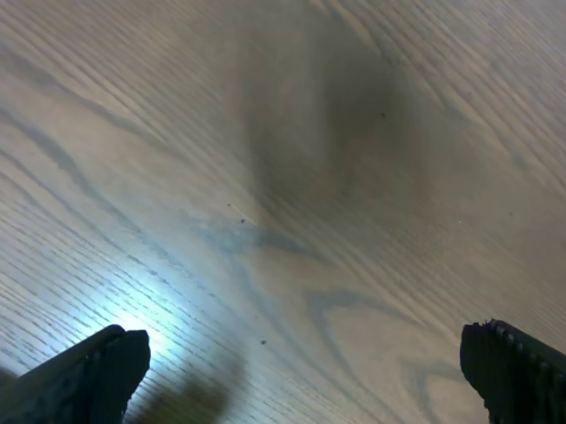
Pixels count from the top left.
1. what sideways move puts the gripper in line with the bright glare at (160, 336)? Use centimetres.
left 10.9cm
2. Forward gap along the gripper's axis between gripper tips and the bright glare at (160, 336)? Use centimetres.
15.0cm
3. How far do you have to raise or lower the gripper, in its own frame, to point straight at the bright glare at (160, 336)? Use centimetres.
down 14.2cm
